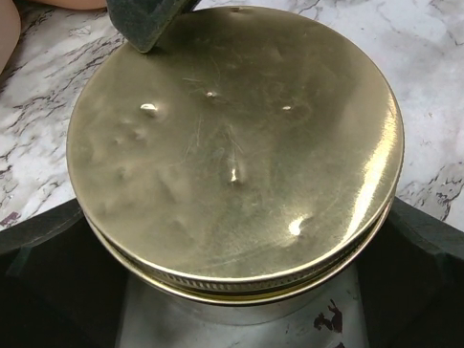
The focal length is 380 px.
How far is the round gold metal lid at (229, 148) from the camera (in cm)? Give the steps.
Real size ≈ 7.7 cm
Edge pixels: (68, 164), (402, 131)
Size in pixels = sqrt((402 - 68)^2 + (164 - 131)^2) = 336 px
Distance from the camera = focal length * real size / size in pixels = 380 * 7.7 / 336 = 8.7 cm
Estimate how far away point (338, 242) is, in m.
0.074
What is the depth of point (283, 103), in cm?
9.3
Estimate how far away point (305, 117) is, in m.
0.090
